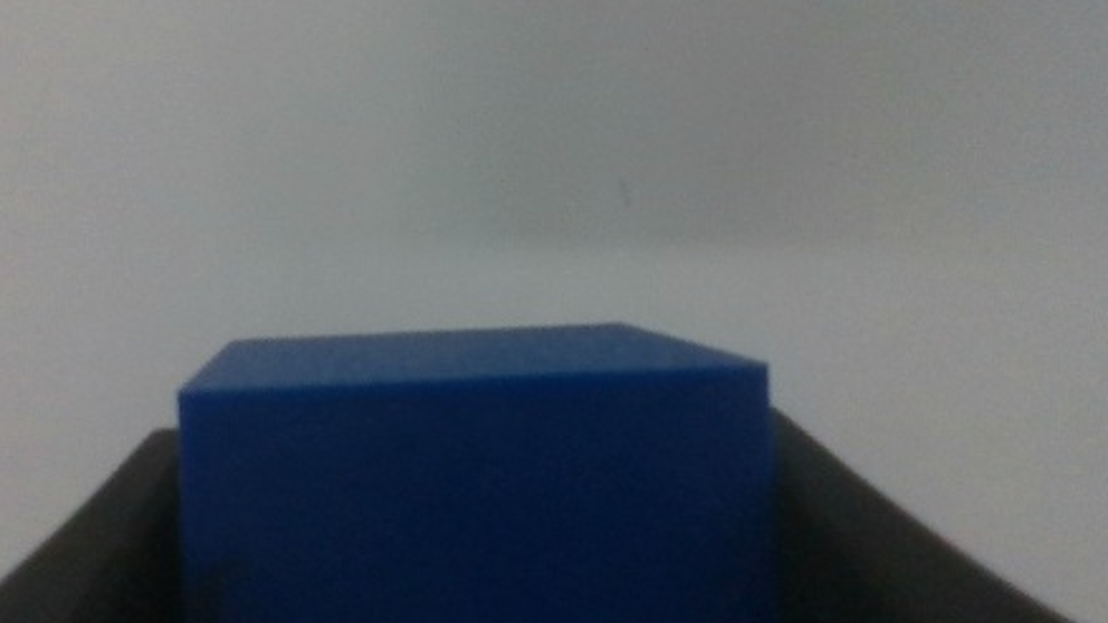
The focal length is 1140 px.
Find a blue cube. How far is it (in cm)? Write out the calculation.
Pixel: (476, 497)
Endpoints: (182, 510), (769, 499)
Size in pixels = sqrt((769 - 182)^2 + (510 - 499)^2) = 587 px
True size: about 5.2 cm
Distance from the camera = focal length * true size / size in pixels = 1140 * 5.2 / 587 = 10.1 cm
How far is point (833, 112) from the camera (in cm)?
21.3
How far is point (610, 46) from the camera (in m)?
0.209
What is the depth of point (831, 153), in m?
0.213
